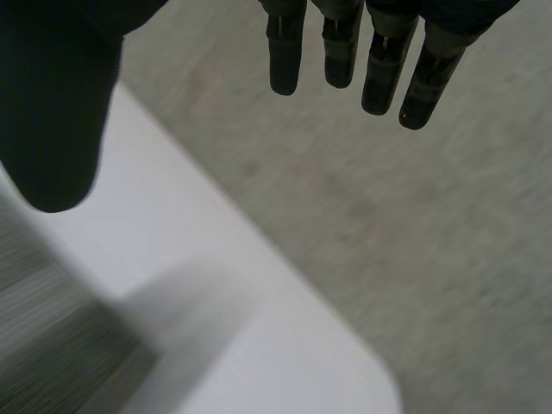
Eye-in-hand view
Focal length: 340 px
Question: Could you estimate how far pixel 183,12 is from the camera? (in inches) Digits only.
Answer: 23.7

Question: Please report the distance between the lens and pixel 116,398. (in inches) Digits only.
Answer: 11.8

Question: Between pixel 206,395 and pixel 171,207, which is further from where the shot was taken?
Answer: pixel 171,207

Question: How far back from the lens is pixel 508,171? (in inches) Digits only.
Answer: 19.7

